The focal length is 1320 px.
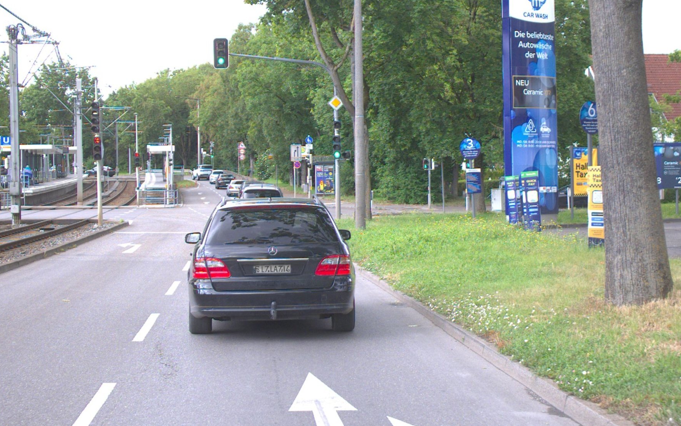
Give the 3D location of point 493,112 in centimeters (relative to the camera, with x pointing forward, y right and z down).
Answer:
(4679, 544, -353)

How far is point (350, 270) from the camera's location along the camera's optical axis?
42.8 ft

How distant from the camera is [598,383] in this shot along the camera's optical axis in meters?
9.32

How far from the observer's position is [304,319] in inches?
509

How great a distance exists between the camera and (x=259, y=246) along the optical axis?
13.0 m

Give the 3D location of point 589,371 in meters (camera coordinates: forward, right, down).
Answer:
(9.85, 1.85, 1.17)

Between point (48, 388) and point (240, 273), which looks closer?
point (48, 388)

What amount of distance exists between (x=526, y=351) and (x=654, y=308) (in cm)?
211

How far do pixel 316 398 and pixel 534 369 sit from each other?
72.7 inches

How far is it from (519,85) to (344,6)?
6.93 meters

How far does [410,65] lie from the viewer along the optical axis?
44534 mm

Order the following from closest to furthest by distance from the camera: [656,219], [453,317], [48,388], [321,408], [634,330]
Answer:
1. [321,408]
2. [48,388]
3. [634,330]
4. [656,219]
5. [453,317]

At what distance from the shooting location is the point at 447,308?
51.5 feet

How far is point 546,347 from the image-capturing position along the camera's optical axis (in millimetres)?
11034

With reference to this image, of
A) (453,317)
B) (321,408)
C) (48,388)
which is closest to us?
(321,408)

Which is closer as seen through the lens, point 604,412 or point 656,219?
point 604,412

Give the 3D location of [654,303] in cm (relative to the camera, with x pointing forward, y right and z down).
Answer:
(1269, 301, 86)

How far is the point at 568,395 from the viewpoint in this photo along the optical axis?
9.31 metres

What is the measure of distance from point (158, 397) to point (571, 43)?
35712 mm

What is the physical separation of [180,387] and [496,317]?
4.28m

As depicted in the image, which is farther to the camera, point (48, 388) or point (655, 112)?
point (655, 112)

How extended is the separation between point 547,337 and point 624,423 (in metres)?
3.60

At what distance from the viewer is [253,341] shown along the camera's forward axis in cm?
1362
